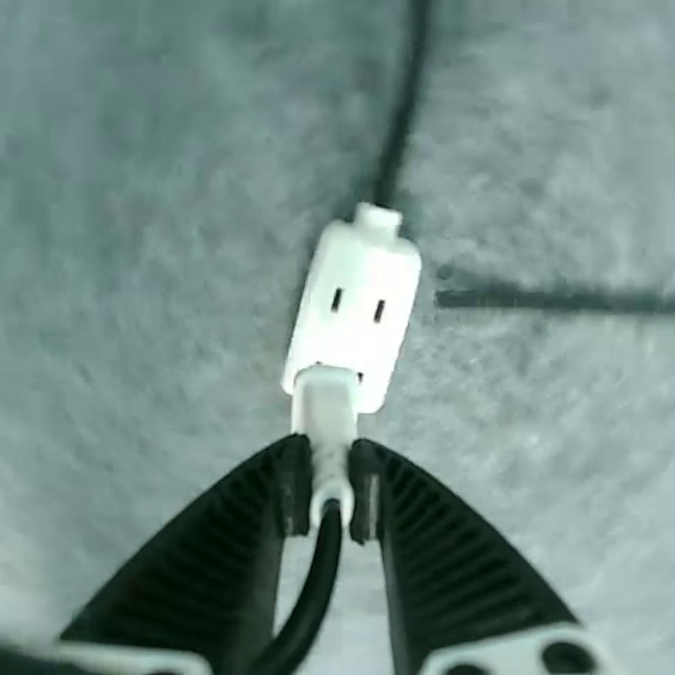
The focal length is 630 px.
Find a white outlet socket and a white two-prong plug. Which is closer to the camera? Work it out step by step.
White outlet socket: pixel (352, 298), depth ≈ 17.1 cm
White two-prong plug: pixel (328, 405), depth ≈ 14.5 cm
Comparison: 14.5 < 17.1
Closer to the camera: white two-prong plug
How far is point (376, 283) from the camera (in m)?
0.170
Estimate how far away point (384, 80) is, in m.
0.168
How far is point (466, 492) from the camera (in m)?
0.210
